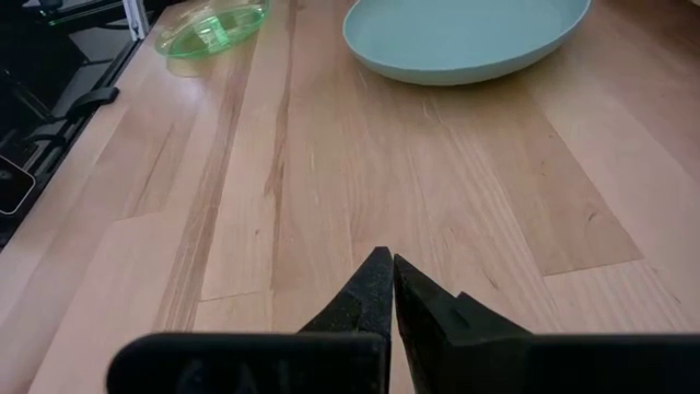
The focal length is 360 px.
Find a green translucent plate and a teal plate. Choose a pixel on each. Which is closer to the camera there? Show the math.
Green translucent plate: pixel (220, 22), depth: about 47.5 cm
Teal plate: pixel (427, 42), depth: about 31.9 cm
Comparison: 31.9 < 47.5
Closer to the camera: teal plate
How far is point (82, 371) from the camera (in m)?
0.19
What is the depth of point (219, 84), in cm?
36.7
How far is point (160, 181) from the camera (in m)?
0.28
